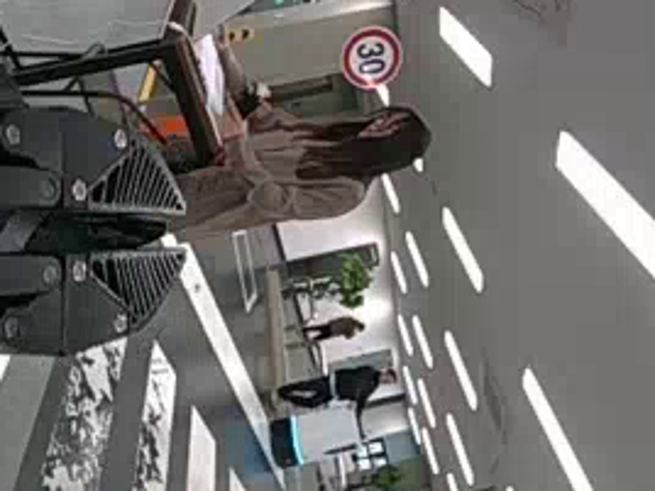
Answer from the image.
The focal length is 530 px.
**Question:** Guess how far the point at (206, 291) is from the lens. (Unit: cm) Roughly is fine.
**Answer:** Looks like 488 cm.

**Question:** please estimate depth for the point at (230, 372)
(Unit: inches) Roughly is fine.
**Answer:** It's about 201 in away.

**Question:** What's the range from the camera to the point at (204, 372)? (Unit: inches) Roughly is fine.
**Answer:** About 169 in from the camera.

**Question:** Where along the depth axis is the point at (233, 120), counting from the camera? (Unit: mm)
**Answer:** Estimated at 1453 mm.

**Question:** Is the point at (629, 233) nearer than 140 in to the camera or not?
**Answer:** Yes

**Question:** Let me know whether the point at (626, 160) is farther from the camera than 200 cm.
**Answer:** Yes

